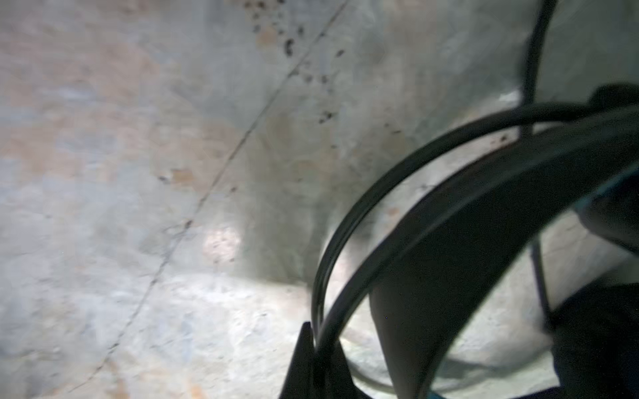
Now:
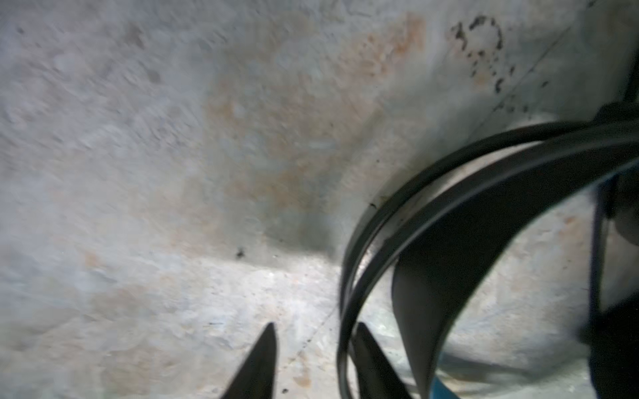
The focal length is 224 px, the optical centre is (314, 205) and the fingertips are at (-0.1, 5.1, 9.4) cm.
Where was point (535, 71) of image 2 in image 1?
[327, 37]
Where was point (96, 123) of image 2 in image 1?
out of view
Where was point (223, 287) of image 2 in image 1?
out of view
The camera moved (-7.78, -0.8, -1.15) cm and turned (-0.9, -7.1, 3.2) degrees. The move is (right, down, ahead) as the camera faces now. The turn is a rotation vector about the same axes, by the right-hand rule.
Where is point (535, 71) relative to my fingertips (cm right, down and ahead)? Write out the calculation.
Same point in image 1: (327, 37)
Lens distortion: small
Corrected for the turn = (327, 37) rotated by (0.9, 7.1, -3.2) degrees = (346, 28)
Disparity in x = 346 − 535 = -189 px
Pixels from centre = 346 − 314 = 32 px
Depth = (focal length × move right − pixels from centre × move ahead) / disparity = (224 × (-7.78) − 32 × (-1.15)) / (-189) = (-1742.72 − (-36.8)) / (-189) = -1705.92 / (-189) = 9.0 cm
Right of the camera ≈ 8.9 cm
Down from the camera ≈ -5.0 cm
From the fingertips = (right, down, depth) − fingertips = (8.9, -5.0, 9.0) − (-0.1, 5.1, 9.4) = (9.0, -10.1, -0.4) cm
Would closing now pinch that exact spot? no
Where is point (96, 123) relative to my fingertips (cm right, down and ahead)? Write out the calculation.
Same point in image 1: out of view, so can't triangulate
Depth by eye ≈ 9.5 cm
Right of the camera ≈ -9.3 cm
Down from the camera ≈ -3.3 cm
From the fingertips = (right, down, depth) − fingertips = (-9.3, -3.3, 9.5) − (-0.1, 5.1, 9.4) = (-9.2, -8.4, 0.1) cm
Would closing now pinch that exact spot? no
